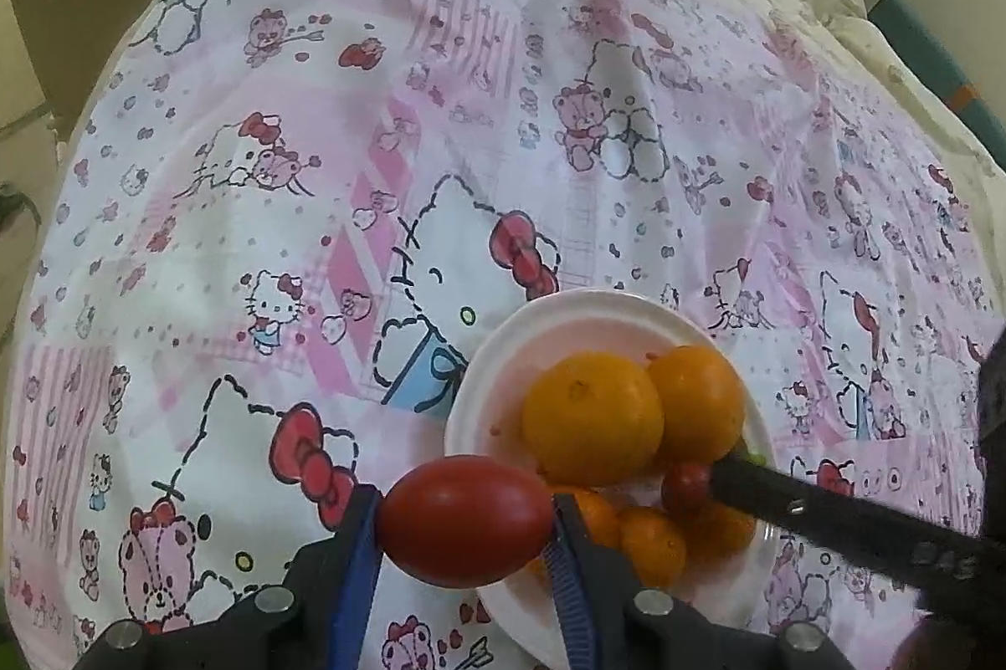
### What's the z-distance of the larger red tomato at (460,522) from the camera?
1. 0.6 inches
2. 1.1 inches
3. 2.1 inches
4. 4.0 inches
4

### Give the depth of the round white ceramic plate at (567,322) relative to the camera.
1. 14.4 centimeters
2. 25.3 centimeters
2

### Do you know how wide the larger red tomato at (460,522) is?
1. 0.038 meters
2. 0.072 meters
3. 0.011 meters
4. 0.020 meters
1

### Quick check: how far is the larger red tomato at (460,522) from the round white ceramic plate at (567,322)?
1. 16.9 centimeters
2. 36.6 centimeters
1

